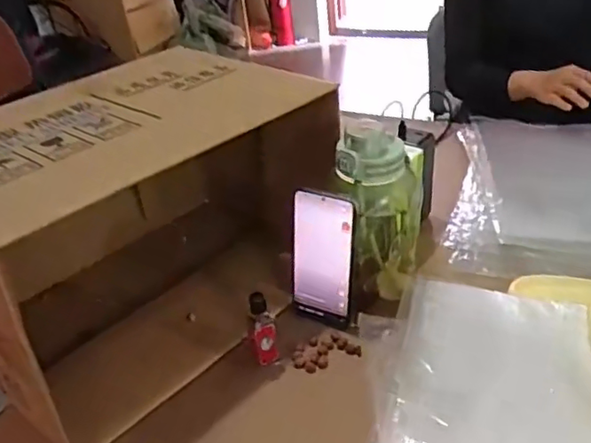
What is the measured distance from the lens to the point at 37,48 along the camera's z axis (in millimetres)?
2521

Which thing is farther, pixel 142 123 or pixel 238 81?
pixel 238 81

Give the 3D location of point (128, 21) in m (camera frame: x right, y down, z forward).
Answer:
(-0.722, -0.861, 2.690)

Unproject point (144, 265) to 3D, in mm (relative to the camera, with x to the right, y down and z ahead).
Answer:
(-199, 59, 798)

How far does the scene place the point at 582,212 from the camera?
88.1cm

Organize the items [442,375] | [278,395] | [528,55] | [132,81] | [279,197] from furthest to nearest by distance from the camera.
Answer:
[528,55] > [279,197] > [132,81] > [278,395] > [442,375]

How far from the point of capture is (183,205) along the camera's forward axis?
884 mm

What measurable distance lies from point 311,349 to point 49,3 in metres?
2.305

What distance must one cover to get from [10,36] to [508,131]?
1.526m

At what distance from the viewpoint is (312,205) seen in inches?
25.24

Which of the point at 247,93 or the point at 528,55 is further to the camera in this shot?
the point at 528,55

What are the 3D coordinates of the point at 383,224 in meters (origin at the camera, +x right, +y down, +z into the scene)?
(0.102, 0.004, 0.691)

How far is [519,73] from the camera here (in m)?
1.111

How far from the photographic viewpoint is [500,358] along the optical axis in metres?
0.564

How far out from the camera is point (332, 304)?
0.671m

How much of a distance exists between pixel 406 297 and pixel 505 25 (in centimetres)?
81.8

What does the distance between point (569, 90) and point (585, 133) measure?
0.085m

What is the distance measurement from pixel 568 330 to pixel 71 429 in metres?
0.538

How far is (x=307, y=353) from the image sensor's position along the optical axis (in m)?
0.648

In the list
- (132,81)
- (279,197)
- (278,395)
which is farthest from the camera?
(279,197)

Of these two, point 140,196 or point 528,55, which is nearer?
point 140,196

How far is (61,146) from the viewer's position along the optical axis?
0.570 metres

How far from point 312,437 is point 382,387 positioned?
0.406ft
